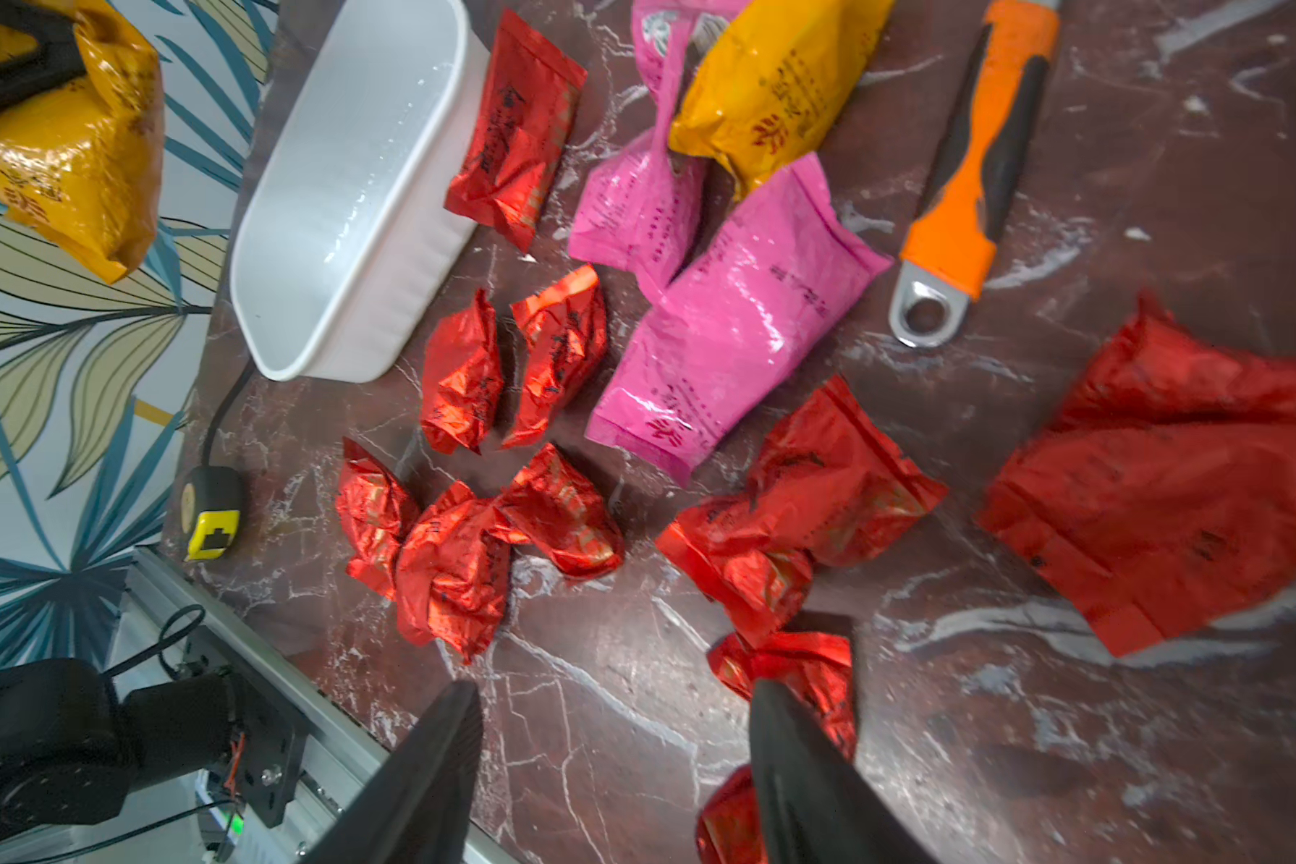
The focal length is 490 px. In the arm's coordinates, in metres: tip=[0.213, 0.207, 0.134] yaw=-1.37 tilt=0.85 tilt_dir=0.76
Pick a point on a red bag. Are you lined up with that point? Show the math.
Red bag: at (793, 668)
Spot straight below the gripper: (742, 638)
Gap right in the picture: about 0.011 m
Gap up in the picture: about -0.011 m
Picture right, in the arm's axes = (cos(yaw), sin(yaw)) = (cos(-1.37), sin(-1.37)) = (0.199, -0.980)
Picture up, in the arm's axes = (-sin(yaw), cos(yaw)) = (0.980, 0.199)
Move = gap right * picture right + gap up * picture up = 0.011 * (0.199, -0.980) + (-0.011) * (0.980, 0.199) = (-0.009, -0.013) m
New position = tip + move = (0.213, 0.207) + (-0.009, -0.013) = (0.204, 0.194) m
Length of the move = sqrt((-0.009)^2 + (-0.013)^2) = 0.016 m
Lined up (within 0.02 m)? 0.016 < 0.02, so yes
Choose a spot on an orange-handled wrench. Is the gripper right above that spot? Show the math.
Orange-handled wrench: at (981, 165)
Spot straight below the gripper: (742, 638)
Gap right in the picture: about 0.088 m
Gap up in the picture: about 0.150 m
Picture right, in the arm's axes = (cos(yaw), sin(yaw)) = (cos(-1.37), sin(-1.37)) = (0.199, -0.980)
Picture up, in the arm's axes = (-sin(yaw), cos(yaw)) = (0.980, 0.199)
Move = gap right * picture right + gap up * picture up = 0.088 * (0.199, -0.980) + 0.150 * (0.980, 0.199) = (0.165, -0.056) m
New position = tip + move = (0.213, 0.207) + (0.165, -0.056) = (0.378, 0.151) m
Length of the move = sqrt(0.165^2 + (-0.056)^2) = 0.174 m
Lined up (within 0.02 m)? 0.174 >= 0.02, so no
